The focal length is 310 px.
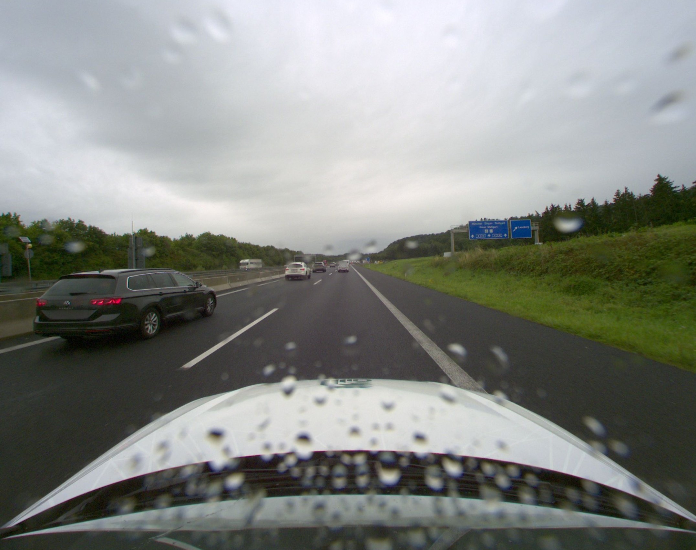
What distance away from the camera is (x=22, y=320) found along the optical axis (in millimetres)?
4758

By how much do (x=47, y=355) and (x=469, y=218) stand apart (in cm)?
7086

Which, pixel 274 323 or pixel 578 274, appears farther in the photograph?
pixel 578 274

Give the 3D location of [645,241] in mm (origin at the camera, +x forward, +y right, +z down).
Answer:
(11453, 10711, -1195)

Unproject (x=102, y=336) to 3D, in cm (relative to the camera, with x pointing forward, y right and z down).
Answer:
(530, -418, 102)

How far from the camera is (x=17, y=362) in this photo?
186 inches

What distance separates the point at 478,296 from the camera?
42.0ft

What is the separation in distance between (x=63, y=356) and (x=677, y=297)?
46.3 feet

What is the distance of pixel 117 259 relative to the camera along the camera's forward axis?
233 ft

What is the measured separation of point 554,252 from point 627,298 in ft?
22.1

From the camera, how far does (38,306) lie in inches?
189

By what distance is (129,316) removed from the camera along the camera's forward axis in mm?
5957

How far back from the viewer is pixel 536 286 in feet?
46.1

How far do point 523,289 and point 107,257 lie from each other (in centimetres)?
8197

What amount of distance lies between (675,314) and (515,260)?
1148 cm

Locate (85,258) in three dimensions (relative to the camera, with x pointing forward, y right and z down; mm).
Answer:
(63155, -53880, -3422)

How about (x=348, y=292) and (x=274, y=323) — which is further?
(x=348, y=292)

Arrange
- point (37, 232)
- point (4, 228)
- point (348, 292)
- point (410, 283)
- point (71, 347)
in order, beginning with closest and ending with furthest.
point (71, 347)
point (348, 292)
point (410, 283)
point (4, 228)
point (37, 232)

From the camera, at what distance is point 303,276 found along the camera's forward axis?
27.4 m

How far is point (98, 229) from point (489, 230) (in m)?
84.1

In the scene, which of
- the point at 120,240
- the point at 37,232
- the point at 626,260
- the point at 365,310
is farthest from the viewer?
the point at 120,240

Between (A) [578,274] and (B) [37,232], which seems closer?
(A) [578,274]

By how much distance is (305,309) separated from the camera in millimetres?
10603
